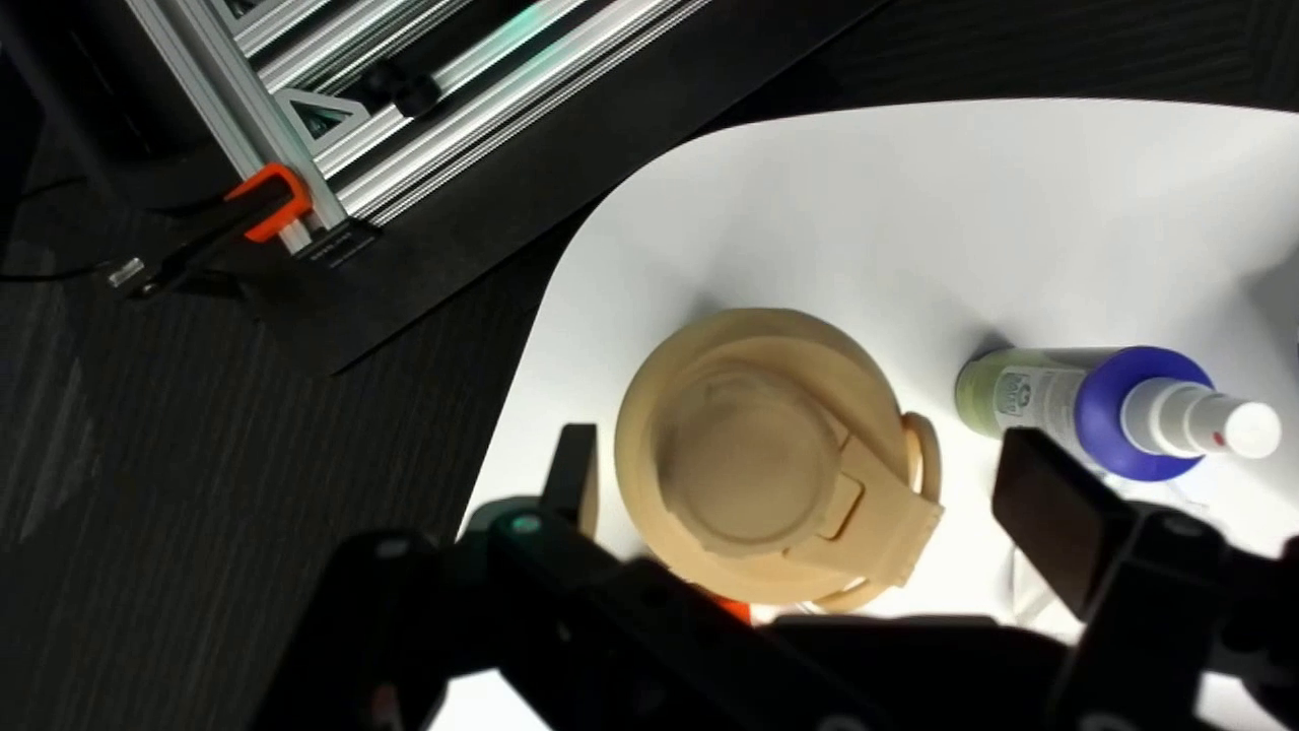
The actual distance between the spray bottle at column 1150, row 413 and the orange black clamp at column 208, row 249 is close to 16.6 inches.
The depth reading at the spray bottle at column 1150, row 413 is 10.2 inches.
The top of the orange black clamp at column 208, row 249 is 2.7 inches above the work surface.
